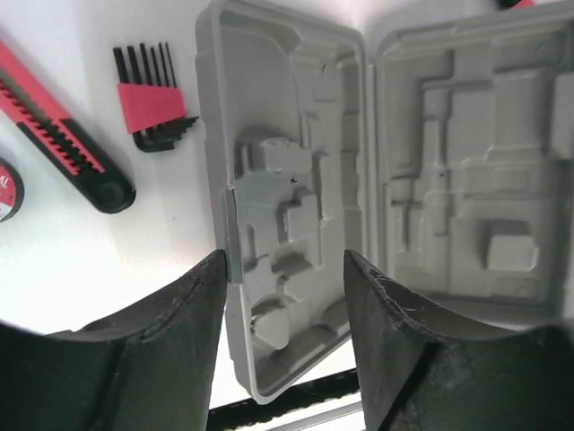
To move the case located at (423, 161) toward the middle of the image, do I slide it left or right?
(A) right
(B) left
B

Panning which way, left or right, would carry the case located at (423, 161) out of view before it ever reaches the centre?
(A) right
(B) left
B

